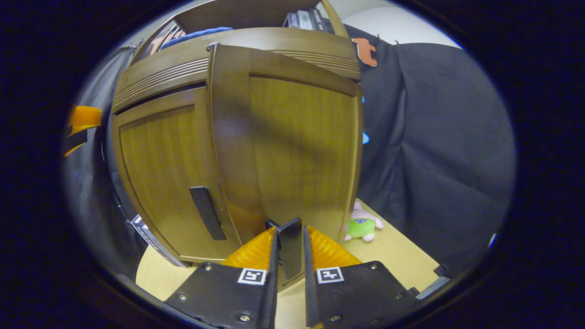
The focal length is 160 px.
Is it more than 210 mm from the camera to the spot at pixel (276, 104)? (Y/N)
N.
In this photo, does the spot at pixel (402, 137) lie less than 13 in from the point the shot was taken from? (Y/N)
N.
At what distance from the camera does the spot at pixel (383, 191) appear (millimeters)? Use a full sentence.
From the lens, the spot at pixel (383, 191) is about 710 mm away.
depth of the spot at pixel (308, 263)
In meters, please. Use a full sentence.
The spot at pixel (308, 263) appears at a camera distance of 0.077 m.
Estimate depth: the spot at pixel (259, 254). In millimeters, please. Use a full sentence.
From the lens, the spot at pixel (259, 254) is about 88 mm away.
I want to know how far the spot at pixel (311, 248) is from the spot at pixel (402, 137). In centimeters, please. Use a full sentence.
The spot at pixel (311, 248) and the spot at pixel (402, 137) sit about 78.0 cm from each other.
